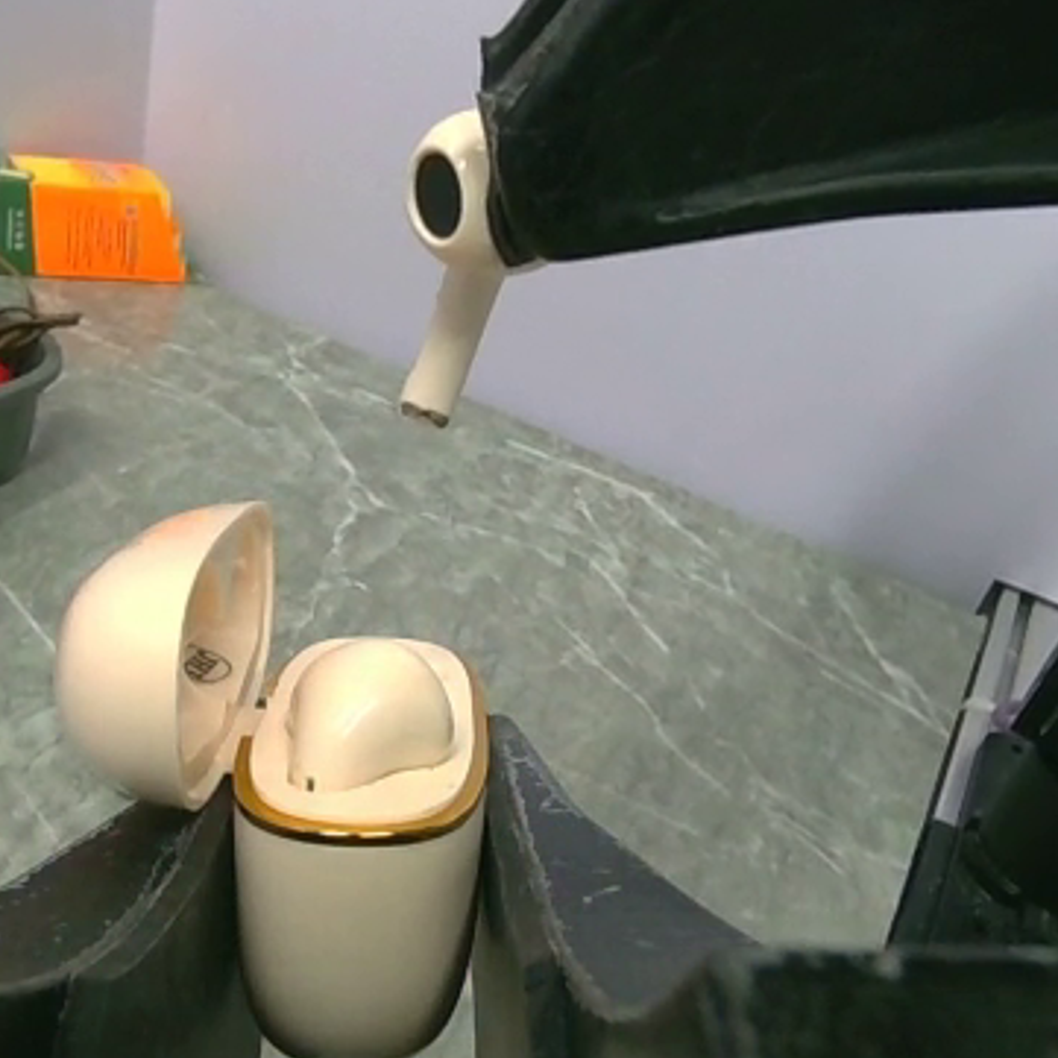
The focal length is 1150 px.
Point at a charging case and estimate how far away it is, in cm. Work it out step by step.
Position in the image: (356, 766)
Edge pixels: (155, 529), (458, 989)
Span in the image = √((458 - 155)² + (989 - 529)²) = 551 px
Physical span ≈ 5.0 cm
Depth = focal length · physical span / span in the image = 1150 · 5.0 / 551 = 10.4 cm
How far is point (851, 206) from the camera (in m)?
0.096
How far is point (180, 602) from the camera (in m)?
0.096
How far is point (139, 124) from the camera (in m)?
0.903
